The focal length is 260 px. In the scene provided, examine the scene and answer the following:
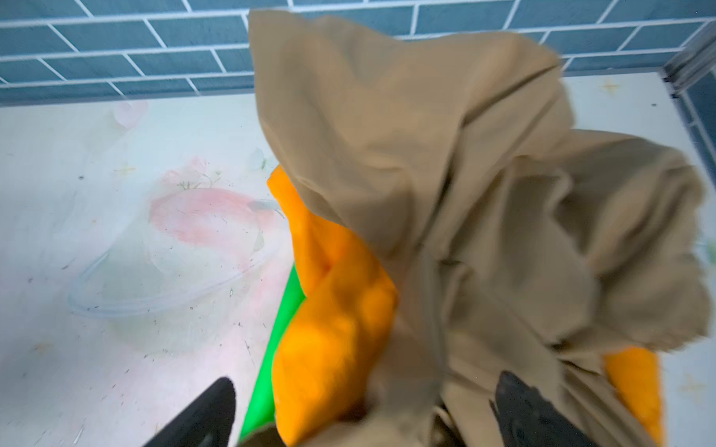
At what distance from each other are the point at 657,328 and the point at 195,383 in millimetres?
397

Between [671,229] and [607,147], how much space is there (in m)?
0.077

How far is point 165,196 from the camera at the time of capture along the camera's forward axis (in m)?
0.367

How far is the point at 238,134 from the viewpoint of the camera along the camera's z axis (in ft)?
1.305

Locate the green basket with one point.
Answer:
(264, 393)

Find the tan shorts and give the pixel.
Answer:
[447, 194]

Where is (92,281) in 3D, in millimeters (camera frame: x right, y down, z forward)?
(-331, 67, 330)

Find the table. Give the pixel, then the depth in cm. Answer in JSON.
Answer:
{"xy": [80, 275], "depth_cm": 33.3}

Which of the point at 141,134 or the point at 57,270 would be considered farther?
the point at 141,134

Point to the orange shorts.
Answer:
(336,336)

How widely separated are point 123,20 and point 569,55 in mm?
603

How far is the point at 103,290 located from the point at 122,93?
1.000 feet

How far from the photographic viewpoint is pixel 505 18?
1.144 ft

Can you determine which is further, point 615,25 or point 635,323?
point 615,25

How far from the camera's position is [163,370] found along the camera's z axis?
290 mm

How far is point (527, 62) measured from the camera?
0.169 meters

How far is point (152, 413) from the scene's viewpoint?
276 mm

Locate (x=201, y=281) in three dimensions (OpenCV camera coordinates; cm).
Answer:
(-19.1, 6.7, 32.3)

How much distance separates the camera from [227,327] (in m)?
0.303

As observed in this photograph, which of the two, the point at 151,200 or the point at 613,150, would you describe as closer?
the point at 613,150

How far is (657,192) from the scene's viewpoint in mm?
179
